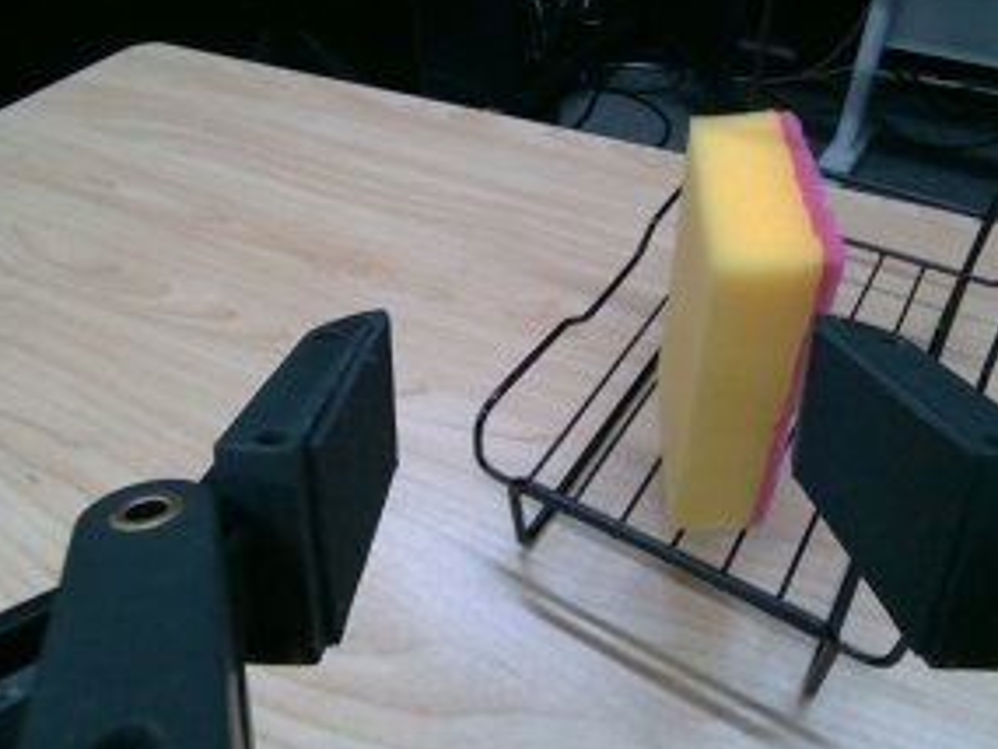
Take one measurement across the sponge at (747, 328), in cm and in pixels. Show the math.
Physical span ≈ 12.5 cm
Endpoints: (721, 528), (777, 112)
Span in the image = √((777 − 721)² + (528 − 112)²) = 420 px
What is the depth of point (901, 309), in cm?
36.3
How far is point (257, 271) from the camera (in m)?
0.412
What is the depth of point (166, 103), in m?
0.566
